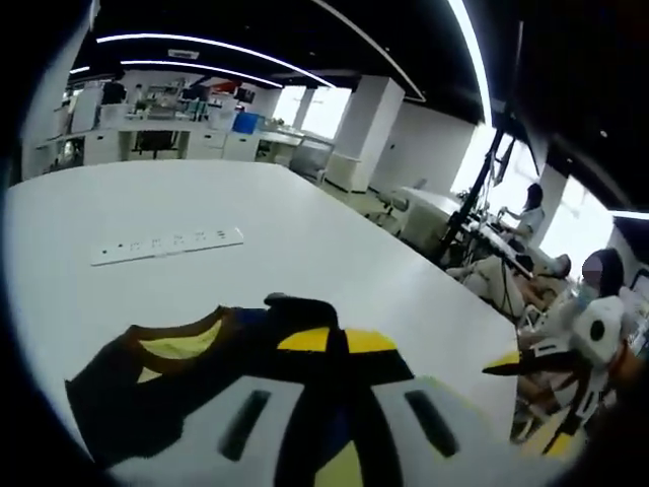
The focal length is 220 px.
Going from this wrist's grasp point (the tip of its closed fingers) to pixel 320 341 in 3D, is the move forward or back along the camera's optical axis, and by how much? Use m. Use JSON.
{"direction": "back", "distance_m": 0.027}

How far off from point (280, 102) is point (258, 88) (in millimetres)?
994

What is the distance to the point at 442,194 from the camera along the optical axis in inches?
162.42

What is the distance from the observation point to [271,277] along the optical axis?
31.6cm

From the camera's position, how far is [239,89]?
12.201ft

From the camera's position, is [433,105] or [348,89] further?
[348,89]

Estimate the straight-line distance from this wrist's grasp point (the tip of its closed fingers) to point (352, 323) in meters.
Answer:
0.18

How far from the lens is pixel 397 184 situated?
4.73 m

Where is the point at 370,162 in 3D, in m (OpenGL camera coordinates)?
(0.775, 1.605, -4.333)

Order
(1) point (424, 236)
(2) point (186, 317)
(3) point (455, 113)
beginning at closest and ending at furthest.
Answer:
(2) point (186, 317)
(1) point (424, 236)
(3) point (455, 113)

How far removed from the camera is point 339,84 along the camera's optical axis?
4882 millimetres

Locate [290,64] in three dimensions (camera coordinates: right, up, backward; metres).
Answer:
(-1.086, 4.295, -3.915)

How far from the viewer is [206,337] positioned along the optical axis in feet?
0.60

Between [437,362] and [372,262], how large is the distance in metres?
0.26

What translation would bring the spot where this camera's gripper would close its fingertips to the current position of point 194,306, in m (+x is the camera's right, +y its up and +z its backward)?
(-0.170, -0.034, -0.087)

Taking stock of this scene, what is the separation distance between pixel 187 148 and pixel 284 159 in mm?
1386

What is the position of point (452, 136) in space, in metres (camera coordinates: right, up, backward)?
(2.606, 2.232, -3.794)

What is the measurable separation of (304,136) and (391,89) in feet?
8.65

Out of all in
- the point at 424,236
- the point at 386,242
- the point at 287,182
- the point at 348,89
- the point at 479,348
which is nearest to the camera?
the point at 479,348

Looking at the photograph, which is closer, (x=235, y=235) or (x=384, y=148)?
(x=235, y=235)

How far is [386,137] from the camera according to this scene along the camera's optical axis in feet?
13.95

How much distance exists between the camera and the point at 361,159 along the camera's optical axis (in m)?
4.09

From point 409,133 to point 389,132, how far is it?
1.792 feet

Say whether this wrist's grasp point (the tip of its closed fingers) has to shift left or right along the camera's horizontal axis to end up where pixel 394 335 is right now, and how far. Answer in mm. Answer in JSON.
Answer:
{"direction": "right", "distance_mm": 95}

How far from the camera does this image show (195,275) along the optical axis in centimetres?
25.4

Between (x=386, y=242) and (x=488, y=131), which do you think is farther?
(x=488, y=131)

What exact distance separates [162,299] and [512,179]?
4.72 m
